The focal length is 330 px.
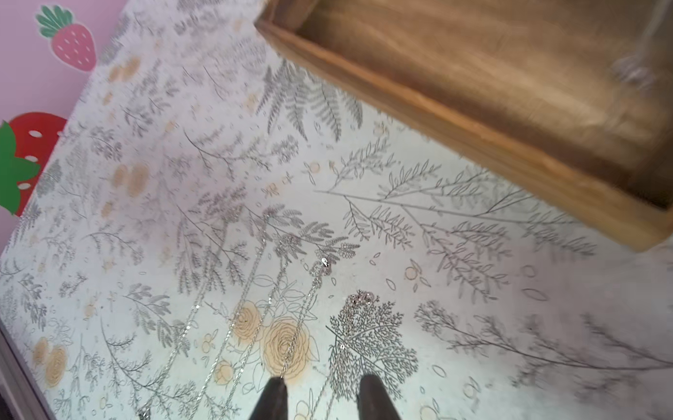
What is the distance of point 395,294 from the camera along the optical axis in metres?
0.207

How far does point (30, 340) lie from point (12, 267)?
5.33 inches

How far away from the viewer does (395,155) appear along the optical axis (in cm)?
23.4

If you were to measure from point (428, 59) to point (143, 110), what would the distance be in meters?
0.347

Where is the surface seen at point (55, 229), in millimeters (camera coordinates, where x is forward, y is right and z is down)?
(411, -372, 24)

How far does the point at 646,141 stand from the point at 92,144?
56.2 centimetres

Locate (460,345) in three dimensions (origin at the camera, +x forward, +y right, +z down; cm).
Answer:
(18.4, 6.8, 7.0)

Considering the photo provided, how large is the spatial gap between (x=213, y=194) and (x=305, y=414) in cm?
19.2

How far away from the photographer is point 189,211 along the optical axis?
1.014ft

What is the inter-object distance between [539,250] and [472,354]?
0.063m

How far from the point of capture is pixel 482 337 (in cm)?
18.1

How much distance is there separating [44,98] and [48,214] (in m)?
0.199

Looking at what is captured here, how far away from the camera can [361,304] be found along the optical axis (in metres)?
0.214

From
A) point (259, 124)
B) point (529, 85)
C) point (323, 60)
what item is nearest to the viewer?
point (529, 85)

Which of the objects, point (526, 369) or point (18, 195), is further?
point (18, 195)

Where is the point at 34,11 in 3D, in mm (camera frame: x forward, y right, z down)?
(465, -454, -278)

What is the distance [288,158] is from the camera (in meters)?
0.275

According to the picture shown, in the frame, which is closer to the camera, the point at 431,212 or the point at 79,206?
the point at 431,212

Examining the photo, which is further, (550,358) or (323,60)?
(323,60)

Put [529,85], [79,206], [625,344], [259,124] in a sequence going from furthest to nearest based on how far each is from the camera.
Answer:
[79,206] → [259,124] → [529,85] → [625,344]

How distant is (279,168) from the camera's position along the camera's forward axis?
0.276 metres

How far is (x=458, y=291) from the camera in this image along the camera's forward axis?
0.630ft

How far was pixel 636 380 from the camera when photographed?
152 millimetres
